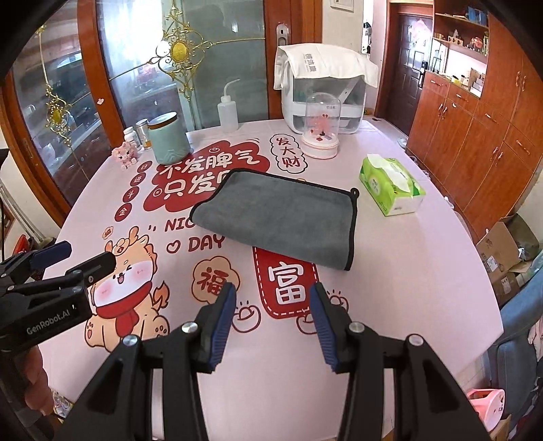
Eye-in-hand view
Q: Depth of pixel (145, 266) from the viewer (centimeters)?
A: 33.3 cm
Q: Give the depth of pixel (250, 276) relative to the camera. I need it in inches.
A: 12.6 in
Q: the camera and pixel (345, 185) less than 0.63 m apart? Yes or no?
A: yes
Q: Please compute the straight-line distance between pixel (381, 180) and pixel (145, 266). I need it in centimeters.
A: 49.1 cm
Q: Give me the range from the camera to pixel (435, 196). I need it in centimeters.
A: 42.8 cm
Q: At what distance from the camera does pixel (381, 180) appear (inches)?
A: 14.6 in
